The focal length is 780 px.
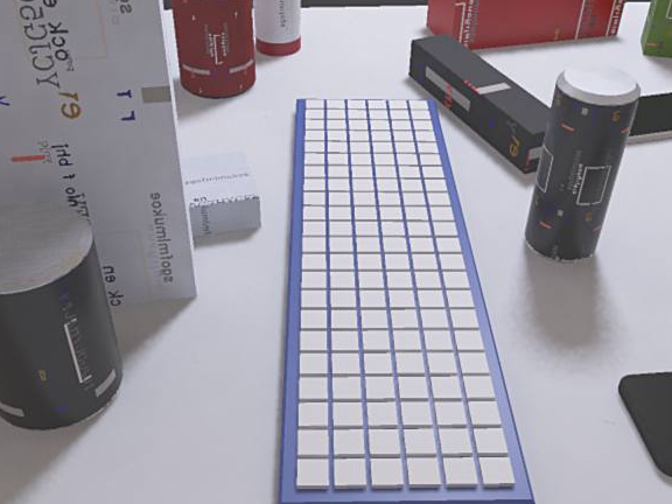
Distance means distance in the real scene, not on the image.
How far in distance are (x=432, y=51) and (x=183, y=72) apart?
0.785 feet

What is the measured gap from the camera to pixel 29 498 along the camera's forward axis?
1.321ft

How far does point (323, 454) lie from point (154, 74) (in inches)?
8.78

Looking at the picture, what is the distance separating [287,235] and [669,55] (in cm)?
51.6

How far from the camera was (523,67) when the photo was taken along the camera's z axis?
0.819 m

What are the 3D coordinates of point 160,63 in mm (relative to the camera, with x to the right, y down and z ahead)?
(-94, -101, 420)

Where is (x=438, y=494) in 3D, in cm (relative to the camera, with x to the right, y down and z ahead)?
(5.2, 12.3, 39.2)

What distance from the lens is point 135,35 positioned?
0.409 m

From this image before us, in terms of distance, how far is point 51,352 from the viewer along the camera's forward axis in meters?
0.399

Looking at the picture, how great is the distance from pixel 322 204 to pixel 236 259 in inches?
3.09

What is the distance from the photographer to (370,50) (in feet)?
2.768

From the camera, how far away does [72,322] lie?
0.398m

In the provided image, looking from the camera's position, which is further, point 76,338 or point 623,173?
point 623,173

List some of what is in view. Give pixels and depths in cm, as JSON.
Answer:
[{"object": "keyboard", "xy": [389, 329], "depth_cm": 48.5}, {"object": "can", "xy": [214, 35], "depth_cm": 70.6}]

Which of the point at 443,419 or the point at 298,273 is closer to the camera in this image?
the point at 443,419

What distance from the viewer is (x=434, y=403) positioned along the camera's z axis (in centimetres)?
43.5

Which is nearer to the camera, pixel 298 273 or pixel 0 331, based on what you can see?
pixel 0 331

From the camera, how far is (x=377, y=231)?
559 millimetres
